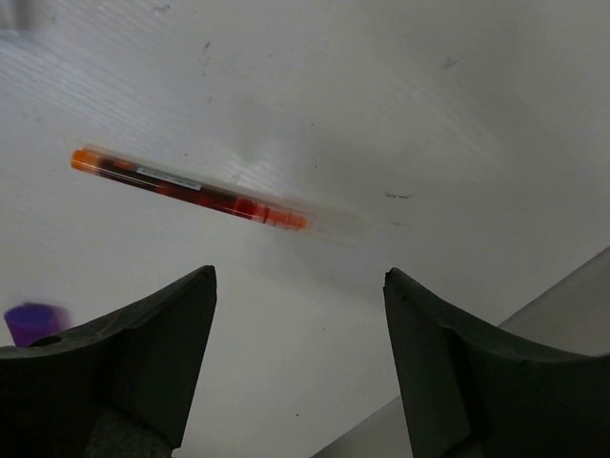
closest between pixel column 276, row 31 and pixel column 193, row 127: pixel column 276, row 31
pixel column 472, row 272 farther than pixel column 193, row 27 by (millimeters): 74
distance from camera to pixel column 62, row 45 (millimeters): 146
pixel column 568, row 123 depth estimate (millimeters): 166
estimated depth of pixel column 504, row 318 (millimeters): 240
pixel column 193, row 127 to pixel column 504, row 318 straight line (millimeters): 218
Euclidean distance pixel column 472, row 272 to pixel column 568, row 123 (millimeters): 92
